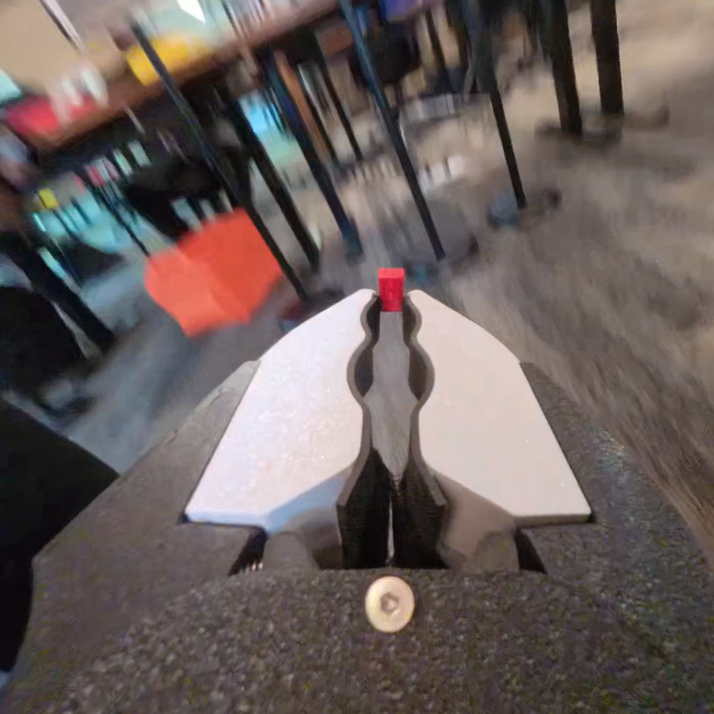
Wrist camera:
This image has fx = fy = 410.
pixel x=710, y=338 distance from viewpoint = 0.6 m
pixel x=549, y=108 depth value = 2.0 m
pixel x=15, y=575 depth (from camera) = 0.3 m
